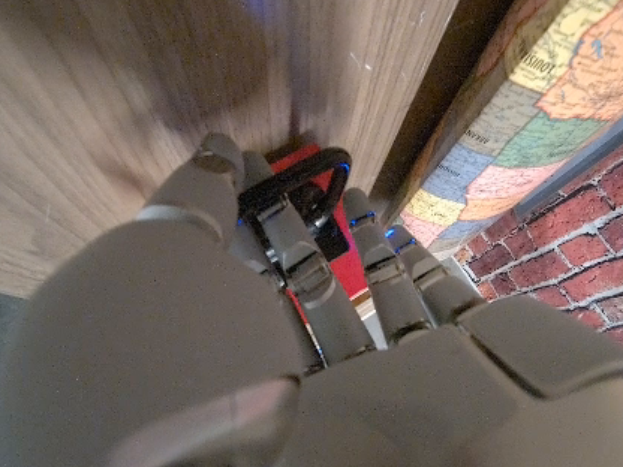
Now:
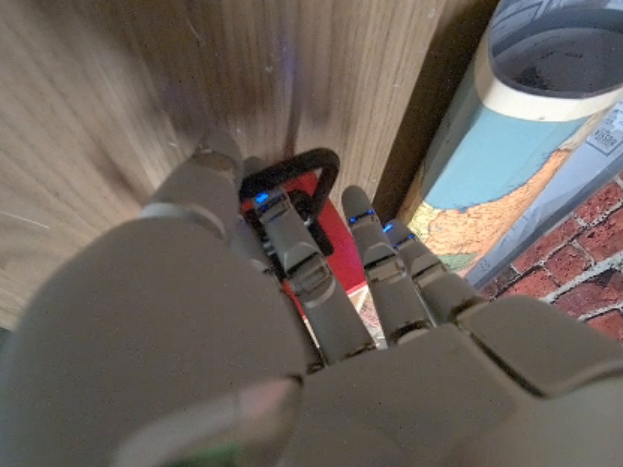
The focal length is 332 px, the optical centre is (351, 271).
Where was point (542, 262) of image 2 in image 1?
[596, 180]
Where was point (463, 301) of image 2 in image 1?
on the gripper
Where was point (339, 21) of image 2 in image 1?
out of view
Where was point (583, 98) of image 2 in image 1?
out of view
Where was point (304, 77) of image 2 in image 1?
out of view
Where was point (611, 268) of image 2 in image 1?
out of view
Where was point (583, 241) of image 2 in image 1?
out of view
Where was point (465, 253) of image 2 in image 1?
[596, 122]
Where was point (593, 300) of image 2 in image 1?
out of view
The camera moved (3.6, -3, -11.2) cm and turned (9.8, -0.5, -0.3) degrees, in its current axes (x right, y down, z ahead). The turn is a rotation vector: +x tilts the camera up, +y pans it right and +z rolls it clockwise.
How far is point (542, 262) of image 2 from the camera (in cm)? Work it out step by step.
In image 1: (596, 180)
Lens distortion: small, but non-square pixels can throw off triangulation
Estimated depth ~ 75.3 cm
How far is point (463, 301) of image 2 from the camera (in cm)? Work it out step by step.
In image 1: it moves with the camera, so can't triangulate
Estimated depth ~ 11.0 cm
